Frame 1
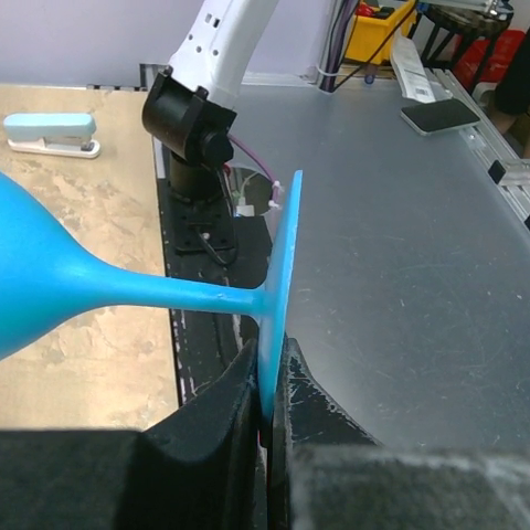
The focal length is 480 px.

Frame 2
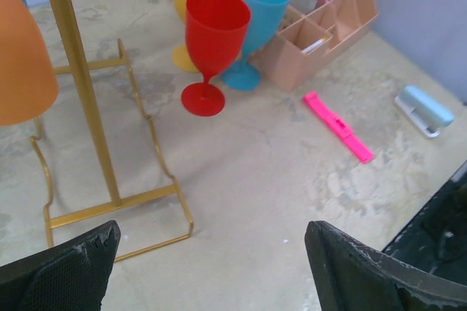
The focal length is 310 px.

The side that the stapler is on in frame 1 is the left.
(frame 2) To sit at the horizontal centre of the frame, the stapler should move left.
